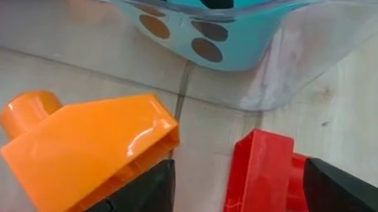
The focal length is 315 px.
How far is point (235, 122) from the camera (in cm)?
16.7
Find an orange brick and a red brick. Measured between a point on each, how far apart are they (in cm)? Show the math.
Orange brick: pixel (85, 154), depth: about 12.6 cm
Red brick: pixel (259, 210), depth: about 12.3 cm
Difference across the image: about 7.3 cm
Depth difference = 12.6 - 12.3 = 0.3 cm
Distance = sqrt(difference across the image^2 + depth difference^2) = sqrt(7.3^2 + 0.3^2) = 7.3 cm
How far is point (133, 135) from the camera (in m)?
0.130
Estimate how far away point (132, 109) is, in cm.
13.3
